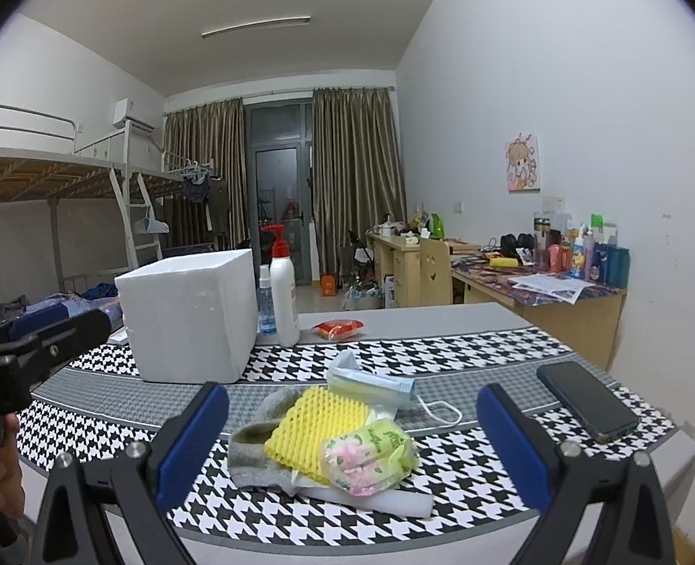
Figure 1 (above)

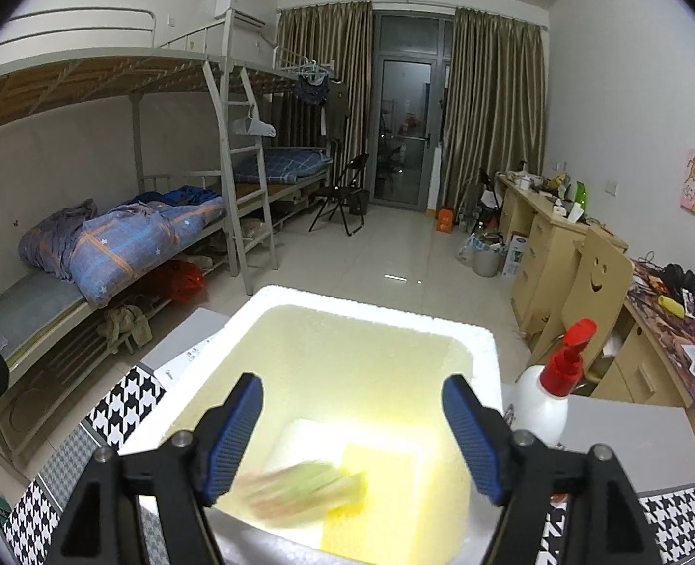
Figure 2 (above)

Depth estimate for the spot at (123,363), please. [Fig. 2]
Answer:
It's about 1.2 metres away.
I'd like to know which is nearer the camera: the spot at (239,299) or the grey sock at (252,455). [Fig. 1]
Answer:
The grey sock at (252,455), I think.
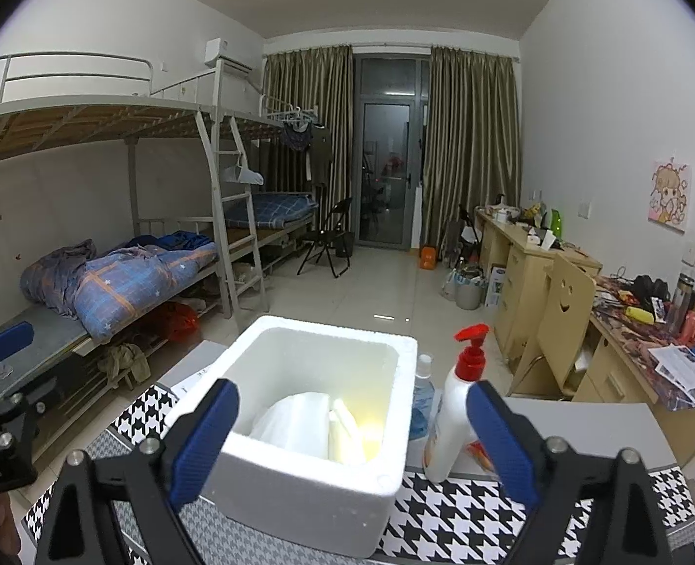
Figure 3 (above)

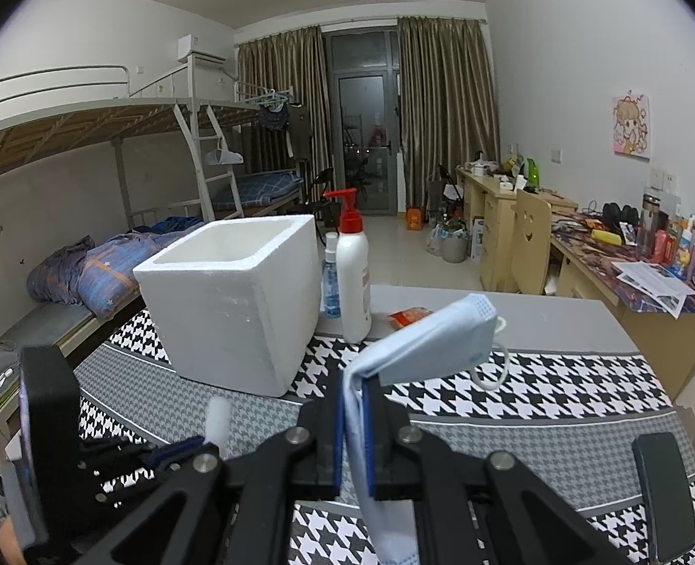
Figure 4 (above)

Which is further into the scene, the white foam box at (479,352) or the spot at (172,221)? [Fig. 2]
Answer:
That's the spot at (172,221).
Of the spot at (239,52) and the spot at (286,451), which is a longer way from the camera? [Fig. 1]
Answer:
The farther one is the spot at (239,52).
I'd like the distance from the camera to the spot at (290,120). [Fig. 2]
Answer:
That's 3.4 metres.
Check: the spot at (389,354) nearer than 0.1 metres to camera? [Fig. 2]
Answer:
no
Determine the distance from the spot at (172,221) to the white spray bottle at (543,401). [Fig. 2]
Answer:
Just about 1.6 metres.
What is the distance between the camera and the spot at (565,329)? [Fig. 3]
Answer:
Roughly 0.9 metres.
